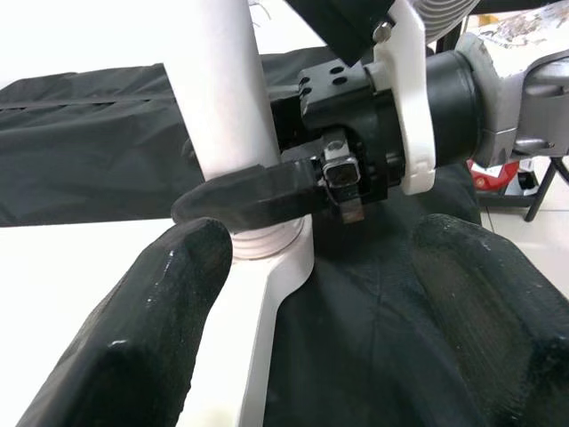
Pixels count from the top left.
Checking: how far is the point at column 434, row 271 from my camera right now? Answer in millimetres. 88
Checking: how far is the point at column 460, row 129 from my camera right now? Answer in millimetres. 140
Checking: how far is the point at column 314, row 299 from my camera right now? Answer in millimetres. 185
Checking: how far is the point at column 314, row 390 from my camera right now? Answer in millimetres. 153
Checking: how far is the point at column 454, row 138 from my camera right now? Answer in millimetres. 143
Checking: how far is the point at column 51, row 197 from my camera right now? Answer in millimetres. 283
